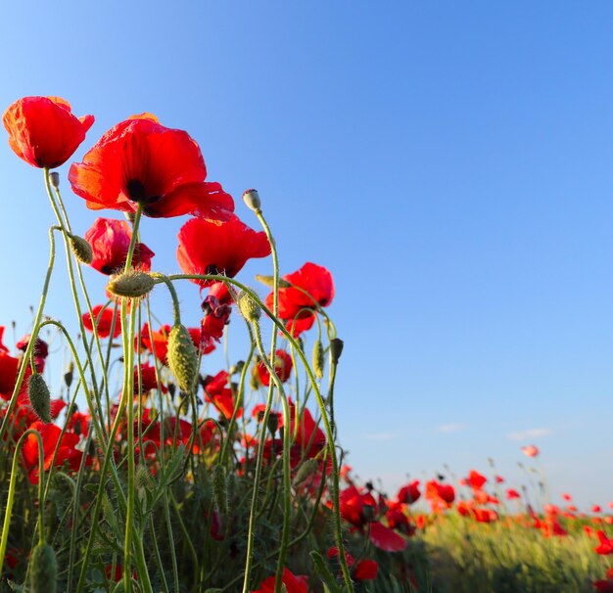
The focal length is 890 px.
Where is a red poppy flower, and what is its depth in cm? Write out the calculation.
Pixel: (149, 172)
Endpoints: (72, 164), (231, 198)
Size in the image = sqrt((231 - 72)**2 + (198 - 164)**2) = 163 px
Physical size ~ 6.8 cm
Depth = focal length * physical size / size in the image = 890 * 6.8 / 163 = 37.1 cm
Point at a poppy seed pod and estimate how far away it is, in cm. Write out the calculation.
Pixel: (182, 357)
Endpoints: (176, 324), (188, 391)
Size in the image = sqrt((188 - 176)**2 + (391 - 324)**2) = 68 px
Physical size ~ 2.4 cm
Depth = focal length * physical size / size in the image = 890 * 2.4 / 68 = 31.4 cm
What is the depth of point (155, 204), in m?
0.38
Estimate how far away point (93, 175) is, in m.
0.38
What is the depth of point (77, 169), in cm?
37.5
